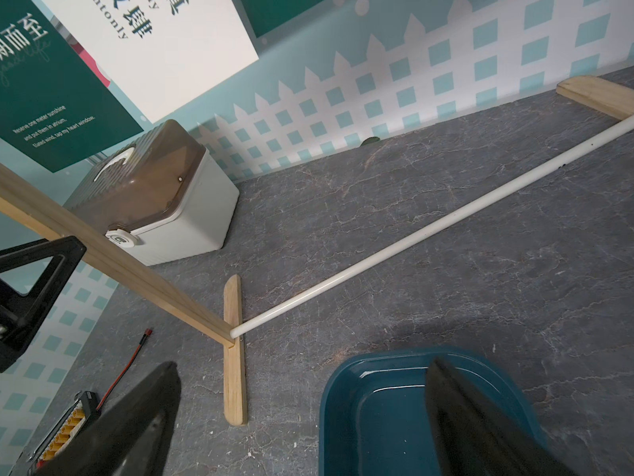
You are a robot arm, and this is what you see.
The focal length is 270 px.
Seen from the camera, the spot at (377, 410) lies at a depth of 29.2cm.
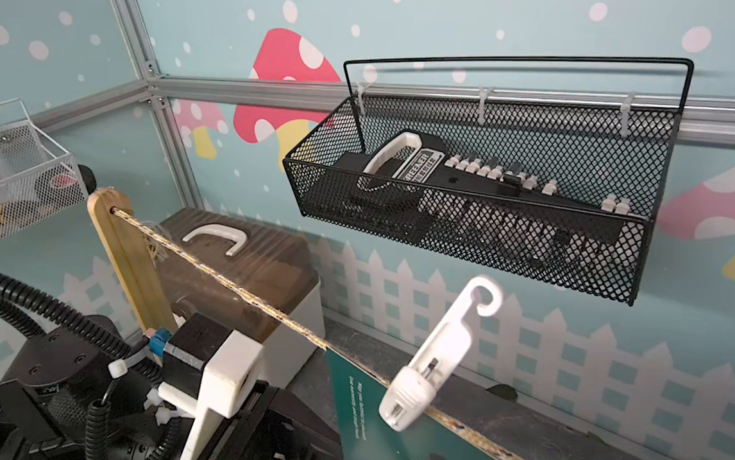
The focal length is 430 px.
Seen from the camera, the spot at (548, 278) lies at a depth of 39.3cm.
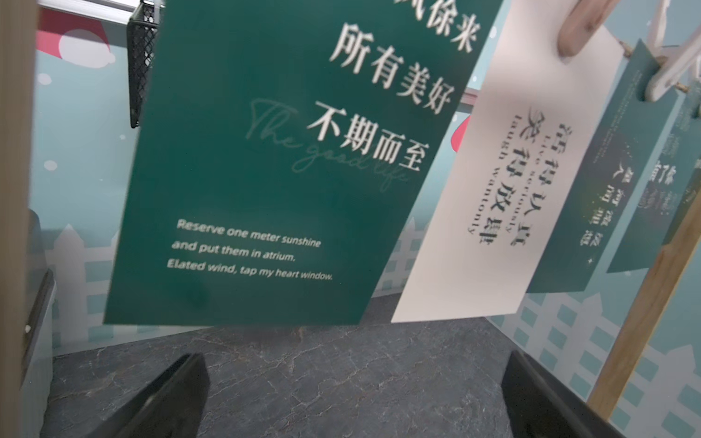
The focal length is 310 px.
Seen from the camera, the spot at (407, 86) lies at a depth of 11.1cm.
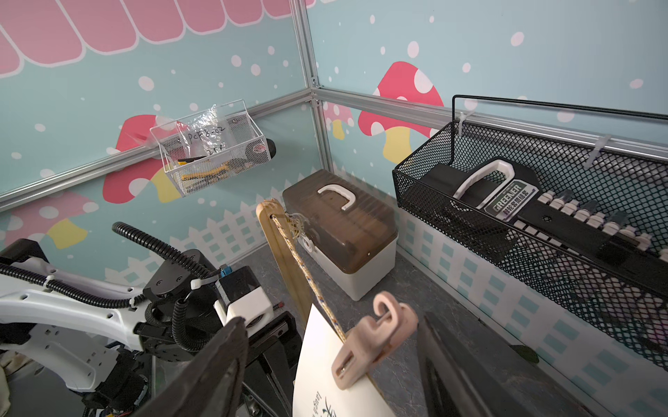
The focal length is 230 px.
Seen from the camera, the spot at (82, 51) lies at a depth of 50.6cm.
